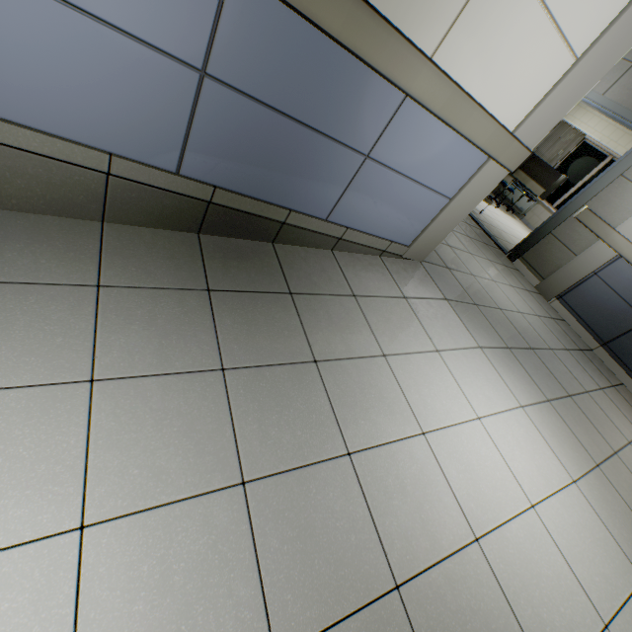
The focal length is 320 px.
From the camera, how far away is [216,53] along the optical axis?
1348mm

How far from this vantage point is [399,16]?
4.75 feet

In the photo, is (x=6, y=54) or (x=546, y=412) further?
(x=546, y=412)

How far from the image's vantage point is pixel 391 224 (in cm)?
253

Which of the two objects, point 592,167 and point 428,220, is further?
point 592,167

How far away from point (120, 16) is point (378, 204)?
168cm

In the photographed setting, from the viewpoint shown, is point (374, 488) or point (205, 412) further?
point (374, 488)

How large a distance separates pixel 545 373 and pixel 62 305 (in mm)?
3559

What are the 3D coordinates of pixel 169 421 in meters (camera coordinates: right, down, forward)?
(-0.58, 0.42, 1.25)

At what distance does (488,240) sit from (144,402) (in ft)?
18.5

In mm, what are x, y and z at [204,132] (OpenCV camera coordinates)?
(-554, -913, 1575)

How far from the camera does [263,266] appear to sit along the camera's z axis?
206 cm

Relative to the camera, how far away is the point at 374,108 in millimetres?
1746

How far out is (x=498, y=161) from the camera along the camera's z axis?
7.47 feet

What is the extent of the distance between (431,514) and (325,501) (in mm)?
534

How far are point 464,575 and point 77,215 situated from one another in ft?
8.29

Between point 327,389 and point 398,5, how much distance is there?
71.6 inches

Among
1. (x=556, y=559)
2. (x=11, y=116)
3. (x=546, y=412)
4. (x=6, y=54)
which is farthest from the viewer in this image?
(x=546, y=412)

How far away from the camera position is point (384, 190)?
2.23m

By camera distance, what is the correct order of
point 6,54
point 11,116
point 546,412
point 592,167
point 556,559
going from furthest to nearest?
1. point 592,167
2. point 546,412
3. point 556,559
4. point 11,116
5. point 6,54

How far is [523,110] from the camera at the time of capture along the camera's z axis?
2.06 m

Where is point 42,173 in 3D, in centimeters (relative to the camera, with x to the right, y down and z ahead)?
(-128, -67, 148)

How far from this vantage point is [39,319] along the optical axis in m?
1.29
